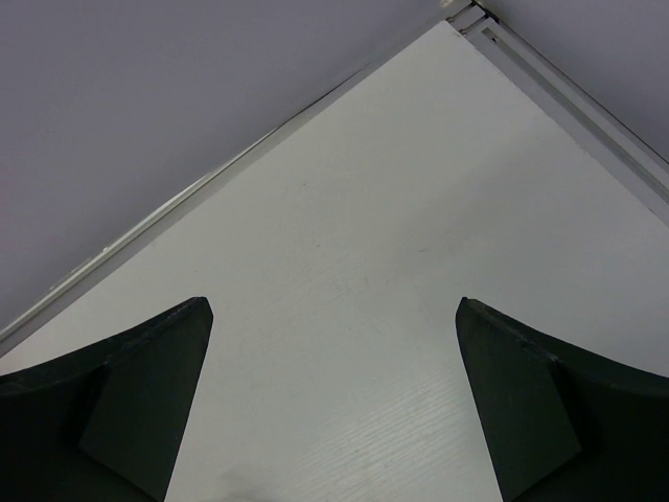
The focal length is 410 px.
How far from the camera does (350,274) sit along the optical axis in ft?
1.46

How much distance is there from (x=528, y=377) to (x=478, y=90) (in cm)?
43.0

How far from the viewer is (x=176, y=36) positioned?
0.42 meters

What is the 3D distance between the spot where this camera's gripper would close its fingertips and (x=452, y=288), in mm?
272

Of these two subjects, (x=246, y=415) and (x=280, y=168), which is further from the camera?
(x=280, y=168)

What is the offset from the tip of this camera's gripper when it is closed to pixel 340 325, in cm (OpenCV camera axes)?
(1.0, 5.9, 28.1)

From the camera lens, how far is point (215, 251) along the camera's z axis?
0.54m

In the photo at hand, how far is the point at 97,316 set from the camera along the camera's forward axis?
0.59 m

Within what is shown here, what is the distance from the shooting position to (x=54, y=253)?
0.60 metres

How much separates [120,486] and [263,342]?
14.76 inches

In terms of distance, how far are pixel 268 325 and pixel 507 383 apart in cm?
38.6

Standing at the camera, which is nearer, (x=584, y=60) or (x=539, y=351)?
(x=539, y=351)

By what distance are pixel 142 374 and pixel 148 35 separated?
0.42 metres

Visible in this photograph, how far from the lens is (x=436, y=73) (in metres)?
0.48

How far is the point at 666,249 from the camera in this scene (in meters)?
0.33

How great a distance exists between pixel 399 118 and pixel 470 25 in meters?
0.15

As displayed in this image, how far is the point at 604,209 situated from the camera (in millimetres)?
360

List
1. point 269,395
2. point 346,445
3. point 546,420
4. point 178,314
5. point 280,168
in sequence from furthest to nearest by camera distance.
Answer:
point 280,168
point 269,395
point 346,445
point 178,314
point 546,420

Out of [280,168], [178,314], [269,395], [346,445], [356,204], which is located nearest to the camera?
[178,314]

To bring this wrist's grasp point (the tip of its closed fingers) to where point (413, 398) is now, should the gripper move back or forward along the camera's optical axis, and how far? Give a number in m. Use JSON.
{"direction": "forward", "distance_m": 0.228}

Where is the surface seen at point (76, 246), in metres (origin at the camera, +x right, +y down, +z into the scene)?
(-0.379, -0.004, 0.609)

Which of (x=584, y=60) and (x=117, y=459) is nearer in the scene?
(x=117, y=459)

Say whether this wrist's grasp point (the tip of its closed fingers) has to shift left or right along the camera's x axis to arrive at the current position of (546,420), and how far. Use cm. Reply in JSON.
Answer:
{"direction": "right", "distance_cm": 4.3}

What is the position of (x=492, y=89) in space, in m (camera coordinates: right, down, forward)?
(0.176, -0.173, 0.443)

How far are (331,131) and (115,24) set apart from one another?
254 mm

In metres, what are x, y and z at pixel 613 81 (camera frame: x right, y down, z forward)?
(0.269, -0.160, 0.388)

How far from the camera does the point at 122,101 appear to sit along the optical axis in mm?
458
